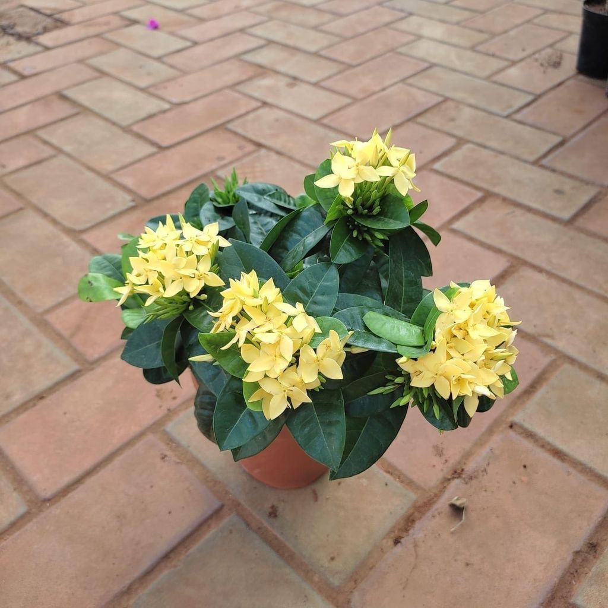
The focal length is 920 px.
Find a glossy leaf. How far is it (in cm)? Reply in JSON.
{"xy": [403, 275], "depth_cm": 72.2}
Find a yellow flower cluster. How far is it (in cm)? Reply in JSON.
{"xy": [277, 344], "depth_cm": 62.2}
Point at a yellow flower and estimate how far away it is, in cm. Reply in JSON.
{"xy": [280, 394], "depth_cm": 63.3}
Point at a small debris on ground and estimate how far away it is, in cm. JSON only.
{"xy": [458, 507], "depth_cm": 86.6}
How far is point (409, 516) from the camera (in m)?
0.866
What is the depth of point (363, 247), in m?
0.723
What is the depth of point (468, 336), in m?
0.632
